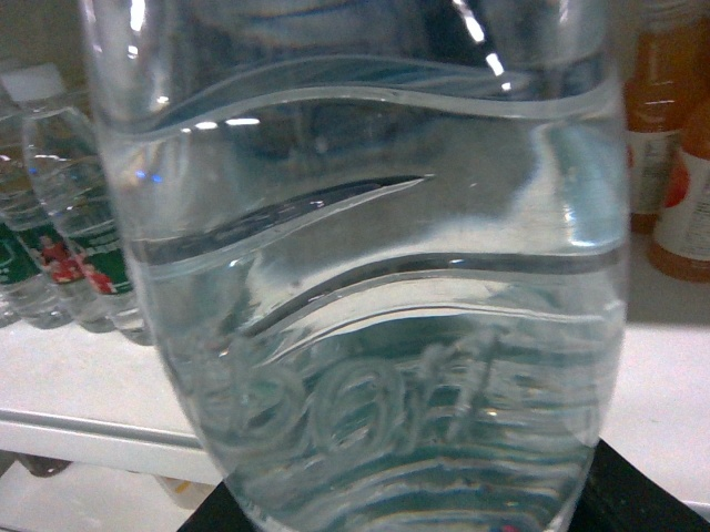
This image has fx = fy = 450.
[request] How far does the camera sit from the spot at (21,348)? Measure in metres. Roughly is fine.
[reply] Roughly 0.42 m.
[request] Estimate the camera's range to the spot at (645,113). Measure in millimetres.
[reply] It's roughly 345 mm from the lens.
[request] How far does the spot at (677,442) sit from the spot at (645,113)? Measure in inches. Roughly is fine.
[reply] ~10 in
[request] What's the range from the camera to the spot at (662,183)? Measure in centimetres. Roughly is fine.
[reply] Its depth is about 37 cm.
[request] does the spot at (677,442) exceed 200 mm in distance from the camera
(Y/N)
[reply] Y
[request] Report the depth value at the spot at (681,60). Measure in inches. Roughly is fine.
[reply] 13 in, roughly.
